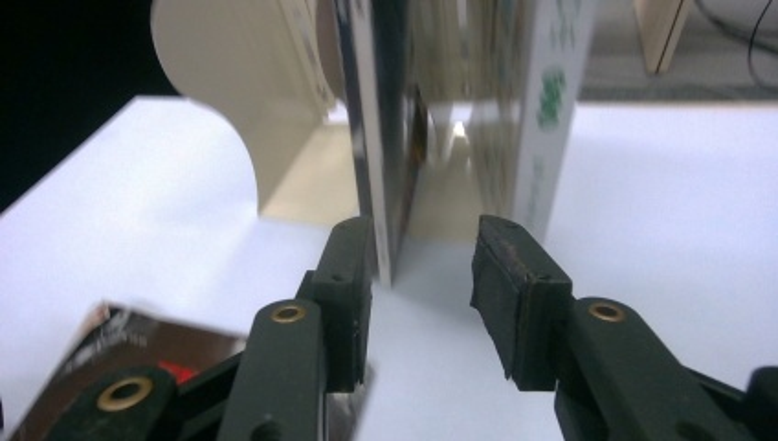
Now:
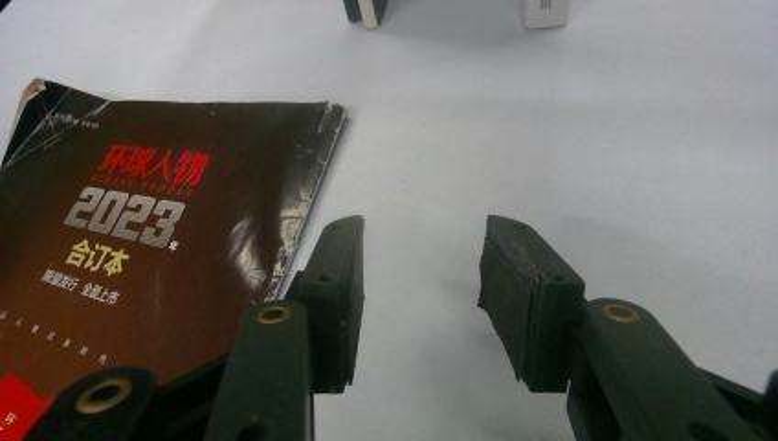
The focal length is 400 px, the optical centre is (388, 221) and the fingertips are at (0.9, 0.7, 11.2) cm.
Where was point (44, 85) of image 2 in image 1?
[109, 313]
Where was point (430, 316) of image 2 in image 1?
out of view
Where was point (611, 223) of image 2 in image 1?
out of view
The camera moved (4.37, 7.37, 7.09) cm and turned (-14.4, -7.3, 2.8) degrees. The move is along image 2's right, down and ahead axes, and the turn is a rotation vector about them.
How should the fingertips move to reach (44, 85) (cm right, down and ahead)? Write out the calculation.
In image 1: (109, 313)
Lens distortion: small
Without the rotation = (109, 313) rotated by (14.4, 7.3, -2.8) degrees = (187, 219)
Shift in x = 187 - 44 = 143 px
Pixels from centre = 187 - 388 = -201 px
Depth = (focal length * move right - pixels from centre * move ahead) / shift = (400 * 4.37 - (-201) * 7.09) / 143 = (1748 - (-1425.09)) / 143 = 3173.09 / 143 = 22.2 cm
Right of the camera ~ -19.3 cm
Down from the camera ~ -7.6 cm
Offset = (right, down, depth) - fingertips = (-19.3, -7.6, 22.2) - (0.9, 0.7, 11.2) = (-20.2, -8.3, 11.0) cm
Between the fingers? no
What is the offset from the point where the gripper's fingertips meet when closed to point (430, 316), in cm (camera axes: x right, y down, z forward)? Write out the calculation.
In image 1: out of view, so can't triangulate
Depth ~ 12.7 cm
Right of the camera = (x - centre x) * depth / focal length = (430 - 388) * 12.7 / 400 = 1.3 cm
Down from the camera = (y - centre y) * depth / focal length = (316 - 221) * 12.7 / 400 = 3.0 cm
Offset = (right, down, depth) - fingertips = (1.3, 3.0, 12.7) - (0.9, 0.7, 11.2) = (0.4, 2.3, 1.5) cm
Between the fingers? no
